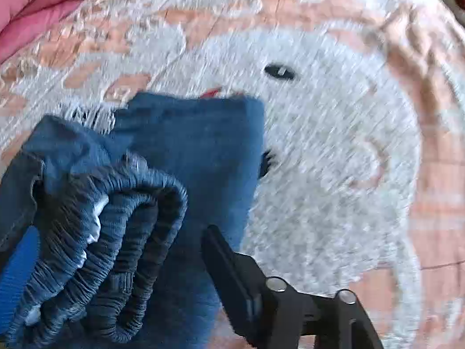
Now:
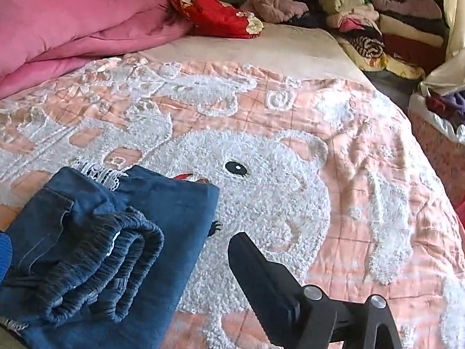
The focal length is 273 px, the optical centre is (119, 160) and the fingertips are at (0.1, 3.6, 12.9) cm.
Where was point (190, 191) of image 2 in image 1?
[221, 110]
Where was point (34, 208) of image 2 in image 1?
[10, 180]
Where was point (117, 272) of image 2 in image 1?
[114, 265]
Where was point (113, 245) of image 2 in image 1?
[97, 223]
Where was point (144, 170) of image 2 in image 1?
[152, 96]
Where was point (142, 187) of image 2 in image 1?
[149, 119]
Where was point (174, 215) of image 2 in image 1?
[201, 151]
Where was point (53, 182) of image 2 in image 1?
[31, 139]
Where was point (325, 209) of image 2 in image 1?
[410, 118]
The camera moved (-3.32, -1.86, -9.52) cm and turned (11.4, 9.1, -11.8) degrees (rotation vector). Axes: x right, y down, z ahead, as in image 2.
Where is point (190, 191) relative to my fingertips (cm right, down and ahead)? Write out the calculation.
Same point in image 1: (221, 110)
Lens distortion: too large to triangulate
Depth by eye ≈ 28.2 cm
Right of the camera ≈ 7.6 cm
Down from the camera ≈ 3.3 cm
Offset = (right, down, depth) - fingertips = (7.6, 3.3, 28.2) - (0.1, 3.6, 12.9) = (7.5, -0.3, 15.3) cm
Between the fingers? no
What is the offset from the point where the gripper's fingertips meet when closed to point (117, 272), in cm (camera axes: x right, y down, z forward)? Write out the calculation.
Same point in image 1: (114, 265)
Lens distortion: small
Without the rotation = (114, 265) rotated by (-11.4, -9.1, 11.8) degrees = (37, 328)
Disparity in x = 37 - 117 = -80 px
Pixels from centre = 37 - 119 = -82 px
Depth = (focal length · move right - pixels from centre · move ahead) / disparity = (273 · (-3.32) - (-82) · (-9.52)) / (-80) = (-906.36 - 780.64) / (-80) = -1687 / (-80) = 21.1 cm
Right of the camera ≈ -0.1 cm
Down from the camera ≈ 9.3 cm
Offset = (right, down, depth) - fingertips = (-0.1, 9.3, 21.1) - (0.1, 3.6, 12.9) = (-0.2, 5.7, 8.2) cm
Between the fingers? no
